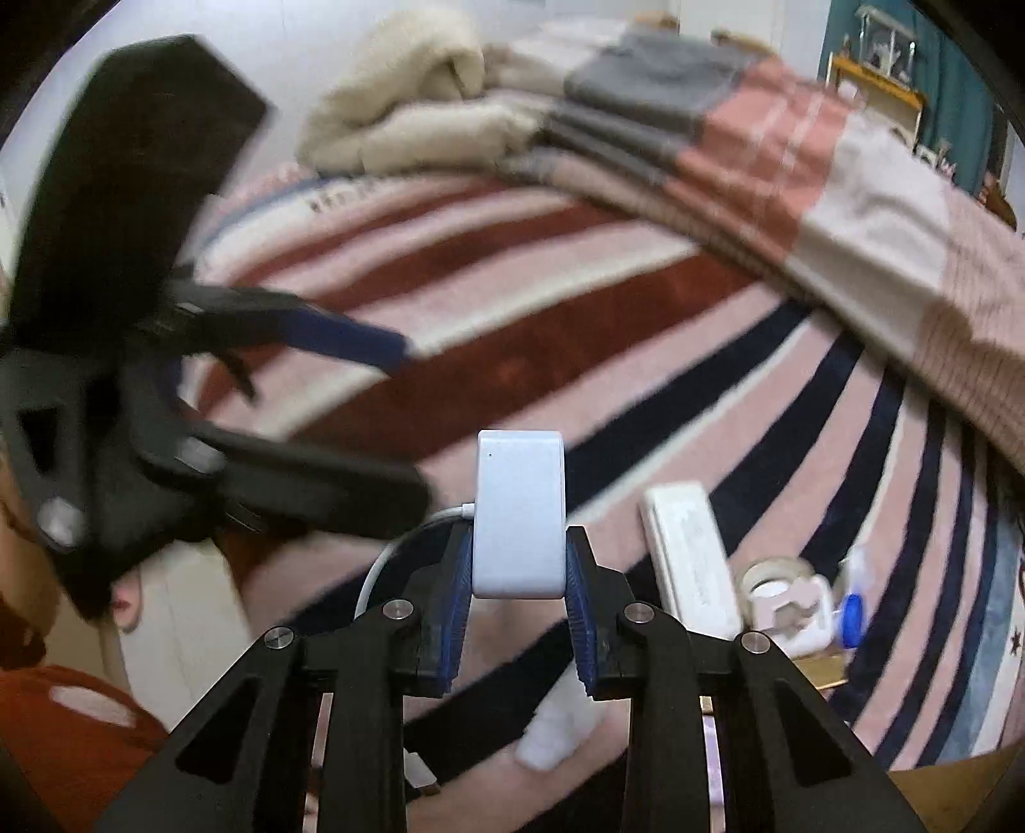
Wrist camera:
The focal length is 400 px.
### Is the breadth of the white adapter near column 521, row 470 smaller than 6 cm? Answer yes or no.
yes

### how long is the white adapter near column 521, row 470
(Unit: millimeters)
48

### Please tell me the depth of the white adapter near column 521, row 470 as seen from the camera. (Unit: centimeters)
11.4

